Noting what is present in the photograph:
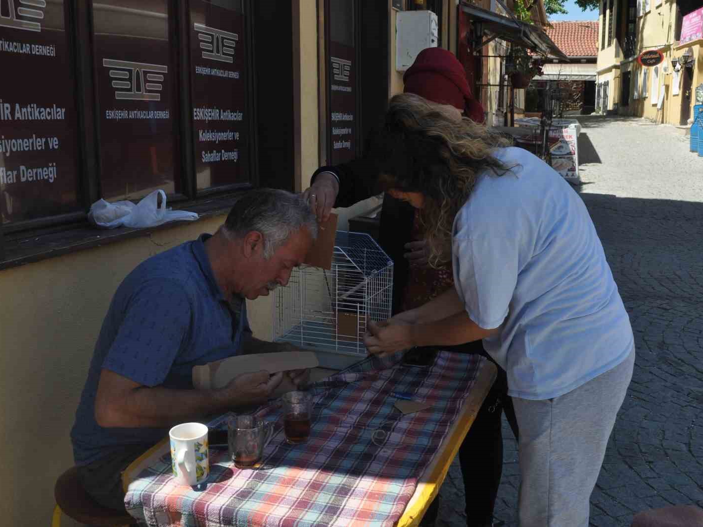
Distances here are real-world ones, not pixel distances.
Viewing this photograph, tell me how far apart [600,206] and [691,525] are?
1085cm

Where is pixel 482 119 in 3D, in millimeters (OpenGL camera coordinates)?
(562, 615, -3238)

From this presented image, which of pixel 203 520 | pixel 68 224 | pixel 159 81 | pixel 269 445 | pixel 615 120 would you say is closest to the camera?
pixel 203 520

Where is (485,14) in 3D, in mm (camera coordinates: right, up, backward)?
(1773, 3306, -10021)

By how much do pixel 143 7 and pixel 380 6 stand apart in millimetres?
3136

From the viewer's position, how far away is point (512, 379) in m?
2.03

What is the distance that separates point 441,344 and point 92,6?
78.2 inches

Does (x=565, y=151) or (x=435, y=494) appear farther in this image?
(x=565, y=151)

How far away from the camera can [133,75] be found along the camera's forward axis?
3.33 meters

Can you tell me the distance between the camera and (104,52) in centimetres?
311

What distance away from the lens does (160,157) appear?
11.8ft

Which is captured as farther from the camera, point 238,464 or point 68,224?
point 68,224

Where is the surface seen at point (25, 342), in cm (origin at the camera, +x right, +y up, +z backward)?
(-105, -25, -246)

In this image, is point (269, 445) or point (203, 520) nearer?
point (203, 520)

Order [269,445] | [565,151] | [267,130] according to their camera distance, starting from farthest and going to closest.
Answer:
[565,151], [267,130], [269,445]

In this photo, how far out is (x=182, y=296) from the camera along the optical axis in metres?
2.06

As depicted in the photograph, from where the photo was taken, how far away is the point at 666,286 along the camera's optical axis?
23.4 feet

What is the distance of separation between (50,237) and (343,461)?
1437 mm

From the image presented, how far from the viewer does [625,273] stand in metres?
7.66

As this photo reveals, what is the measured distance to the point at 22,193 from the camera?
2672mm

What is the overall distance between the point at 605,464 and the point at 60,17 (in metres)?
3.16

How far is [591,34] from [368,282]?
5686 cm

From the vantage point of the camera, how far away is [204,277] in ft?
7.19
